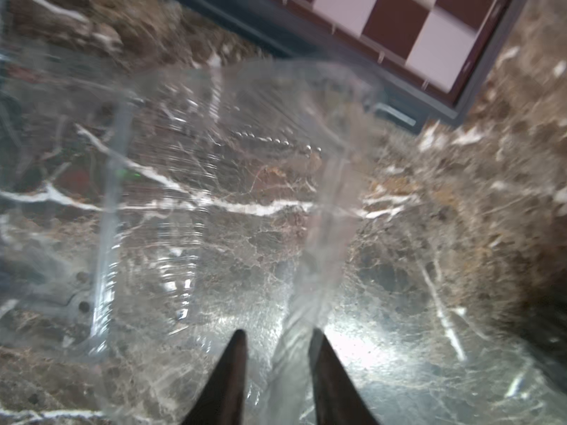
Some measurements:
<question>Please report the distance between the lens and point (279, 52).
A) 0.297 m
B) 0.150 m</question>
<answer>B</answer>
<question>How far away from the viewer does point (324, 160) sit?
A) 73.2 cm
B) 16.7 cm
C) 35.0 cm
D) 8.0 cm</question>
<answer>B</answer>
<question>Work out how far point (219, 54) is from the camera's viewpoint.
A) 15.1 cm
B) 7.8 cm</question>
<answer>A</answer>
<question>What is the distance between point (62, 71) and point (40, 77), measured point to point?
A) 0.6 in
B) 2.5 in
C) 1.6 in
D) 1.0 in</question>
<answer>A</answer>
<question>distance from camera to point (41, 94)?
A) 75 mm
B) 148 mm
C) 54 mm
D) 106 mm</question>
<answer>B</answer>
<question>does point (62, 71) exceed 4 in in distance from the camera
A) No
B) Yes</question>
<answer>B</answer>
